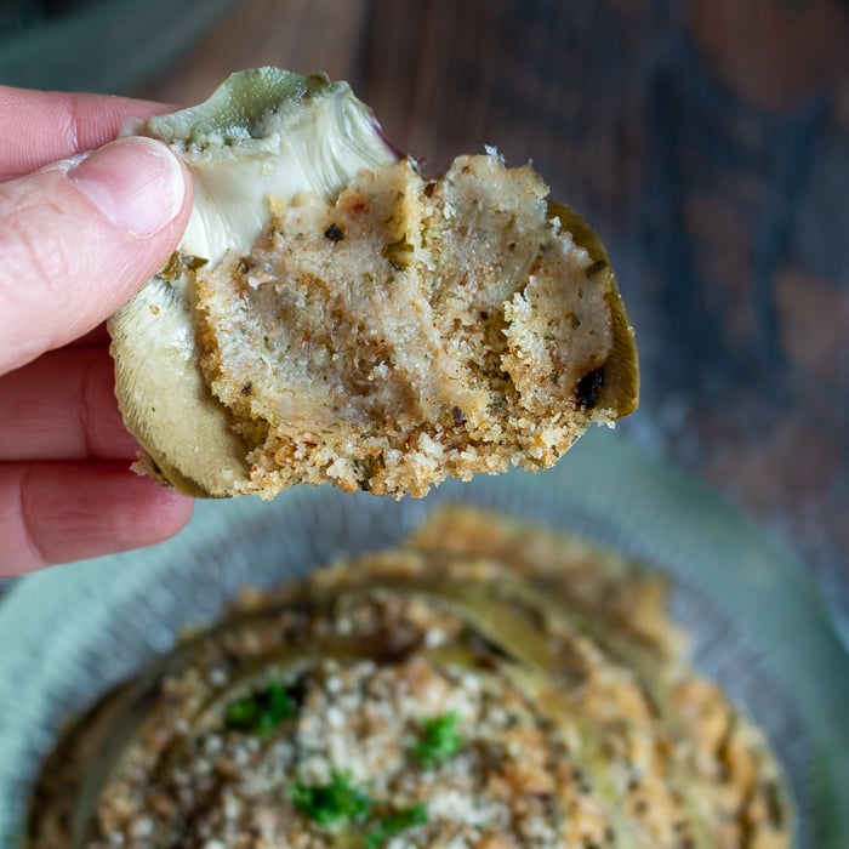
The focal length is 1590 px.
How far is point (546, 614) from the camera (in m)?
0.253
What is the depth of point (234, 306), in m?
0.174
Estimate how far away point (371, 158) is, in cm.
17.5
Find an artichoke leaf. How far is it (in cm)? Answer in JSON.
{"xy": [222, 221], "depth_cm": 17.5}
